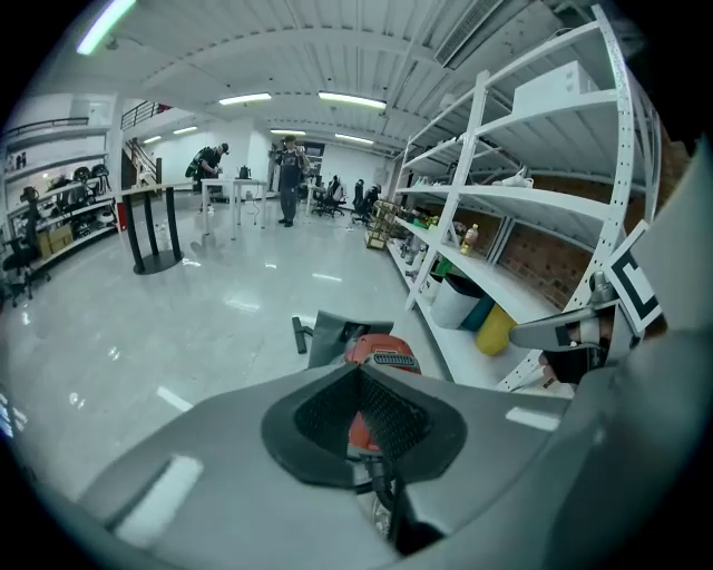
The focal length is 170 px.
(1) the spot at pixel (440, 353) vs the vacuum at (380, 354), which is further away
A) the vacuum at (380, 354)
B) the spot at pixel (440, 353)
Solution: B
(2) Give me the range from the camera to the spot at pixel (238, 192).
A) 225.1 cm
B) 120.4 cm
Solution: A
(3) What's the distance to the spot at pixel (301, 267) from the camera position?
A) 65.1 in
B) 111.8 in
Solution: A
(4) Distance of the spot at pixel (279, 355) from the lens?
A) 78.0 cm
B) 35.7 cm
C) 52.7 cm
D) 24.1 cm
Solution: A
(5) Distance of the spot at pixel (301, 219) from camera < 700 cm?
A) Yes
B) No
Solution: A
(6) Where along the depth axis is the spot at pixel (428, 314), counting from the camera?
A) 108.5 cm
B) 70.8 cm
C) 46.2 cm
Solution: A
